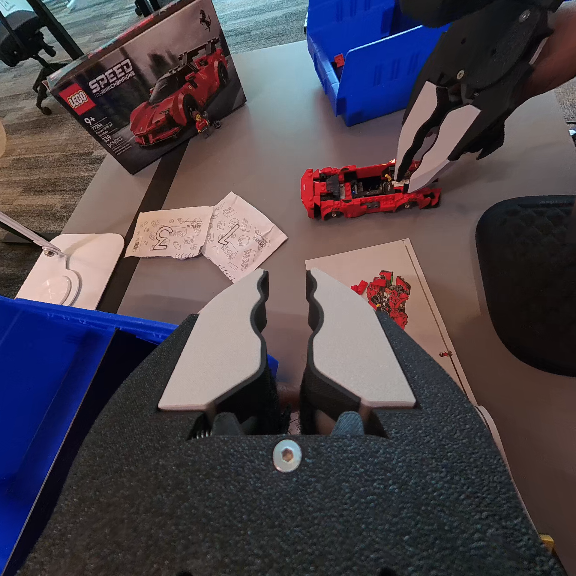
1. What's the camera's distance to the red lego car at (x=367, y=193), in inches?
12.5 in
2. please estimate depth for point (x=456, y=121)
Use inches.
8.6 in
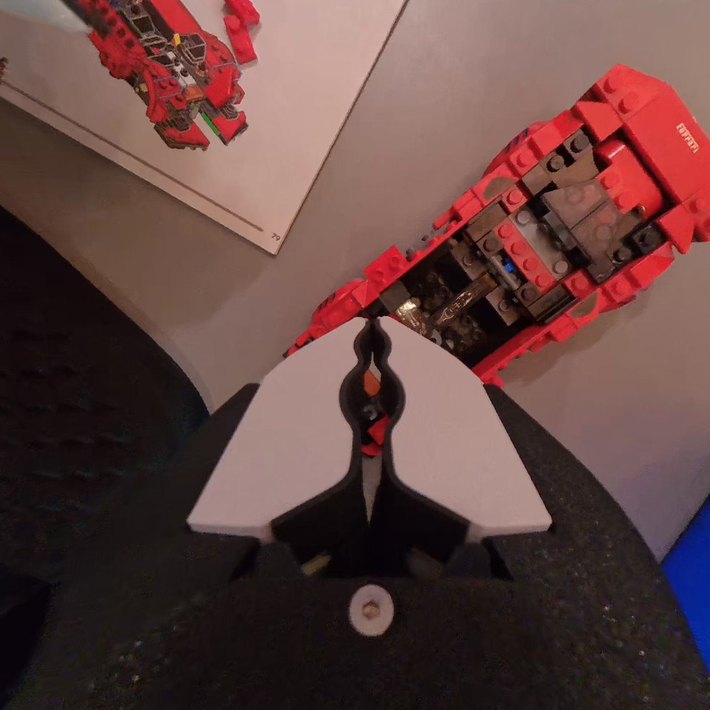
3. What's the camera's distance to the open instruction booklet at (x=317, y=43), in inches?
6.0 in
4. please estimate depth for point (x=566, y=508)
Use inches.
2.5 in
